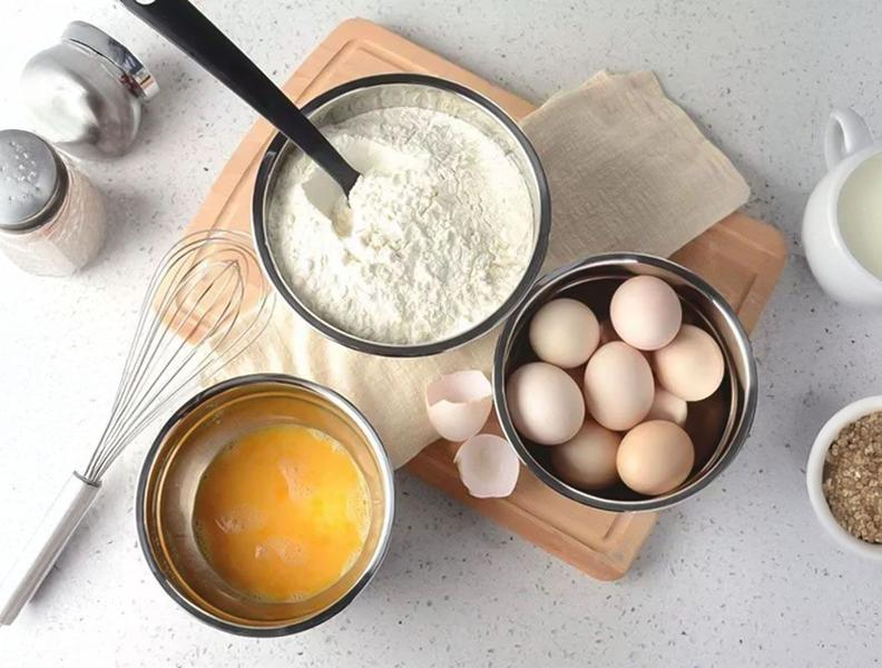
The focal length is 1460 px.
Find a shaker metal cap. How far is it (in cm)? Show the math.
Pixel: (114, 57)
Edge pixels: (70, 22), (158, 91)
Span in the image = √((158 − 70)² + (91 − 22)²) = 112 px
Real span ≈ 7.6 cm
Depth = focal length × real span ÷ span in the image = 1460 × 7.6 ÷ 112 = 99.1 cm
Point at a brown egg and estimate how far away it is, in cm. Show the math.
Pixel: (618, 386)
Edge pixels: (616, 341), (620, 430)
Span in the image = √((620 − 616)² + (430 − 341)²) = 89 px
Real span ≈ 5.4 cm
Depth = focal length × real span ÷ span in the image = 1460 × 5.4 ÷ 89 = 88.6 cm
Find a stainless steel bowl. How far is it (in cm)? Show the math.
Pixel: (405, 98)
Edge pixels: (265, 269), (517, 125)
Span in the image = √((517 − 265)² + (269 − 125)²) = 290 px
Real span ≈ 18.2 cm
Depth = focal length × real span ÷ span in the image = 1460 × 18.2 ÷ 290 = 91.6 cm
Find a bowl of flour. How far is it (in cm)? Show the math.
Pixel: (404, 217)
Edge pixels: (262, 262), (542, 173)
Span in the image = √((542 − 262)² + (262 − 173)²) = 294 px
Real span ≈ 18.1 cm
Depth = focal length × real span ÷ span in the image = 1460 × 18.1 ÷ 294 = 89.9 cm
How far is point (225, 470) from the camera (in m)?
0.909
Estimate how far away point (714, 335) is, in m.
0.918
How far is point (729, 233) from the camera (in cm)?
98.0
